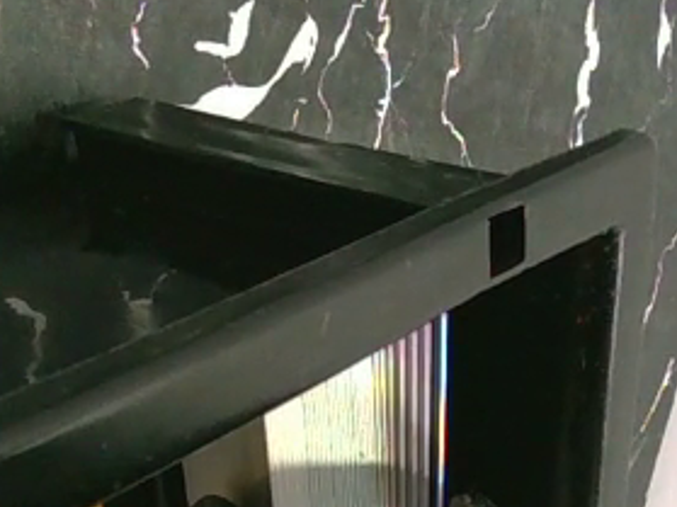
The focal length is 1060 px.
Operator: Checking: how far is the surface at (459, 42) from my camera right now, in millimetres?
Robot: The surface at (459, 42) sits 230 mm from the camera.
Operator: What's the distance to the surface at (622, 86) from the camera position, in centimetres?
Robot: The range from the camera to the surface at (622, 86) is 28.4 cm.
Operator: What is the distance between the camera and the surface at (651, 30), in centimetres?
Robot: The camera sees the surface at (651, 30) at a depth of 28.9 cm.
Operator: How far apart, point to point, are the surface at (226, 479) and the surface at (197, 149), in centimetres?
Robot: The distance of the surface at (226, 479) from the surface at (197, 149) is about 4.3 cm.
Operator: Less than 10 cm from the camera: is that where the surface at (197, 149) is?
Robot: No
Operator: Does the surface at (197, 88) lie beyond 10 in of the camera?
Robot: No
